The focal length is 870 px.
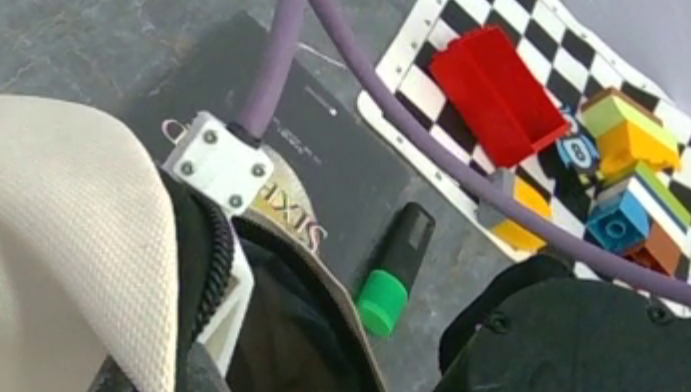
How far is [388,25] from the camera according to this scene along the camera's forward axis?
669 mm

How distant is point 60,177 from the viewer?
135mm

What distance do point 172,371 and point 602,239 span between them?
0.625 m

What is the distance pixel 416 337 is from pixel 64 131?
0.407 meters

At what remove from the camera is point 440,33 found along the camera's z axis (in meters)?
0.709

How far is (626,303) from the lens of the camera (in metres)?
0.202

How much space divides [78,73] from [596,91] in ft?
1.690

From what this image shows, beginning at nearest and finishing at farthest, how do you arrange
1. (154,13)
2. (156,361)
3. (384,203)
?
(156,361) → (154,13) → (384,203)

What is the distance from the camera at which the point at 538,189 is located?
2.268 ft

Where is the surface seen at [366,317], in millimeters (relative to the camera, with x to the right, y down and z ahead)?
(10, 68, 495)

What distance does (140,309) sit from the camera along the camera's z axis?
0.393ft

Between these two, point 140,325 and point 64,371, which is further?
point 64,371

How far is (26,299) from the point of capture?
0.457 feet

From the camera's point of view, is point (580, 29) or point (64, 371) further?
point (580, 29)

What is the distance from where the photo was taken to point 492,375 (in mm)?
186

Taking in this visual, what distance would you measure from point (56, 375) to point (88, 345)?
0.012 metres

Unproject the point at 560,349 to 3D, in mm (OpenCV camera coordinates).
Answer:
(44, 33, 193)

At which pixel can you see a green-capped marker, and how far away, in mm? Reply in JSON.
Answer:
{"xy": [394, 273], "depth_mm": 519}
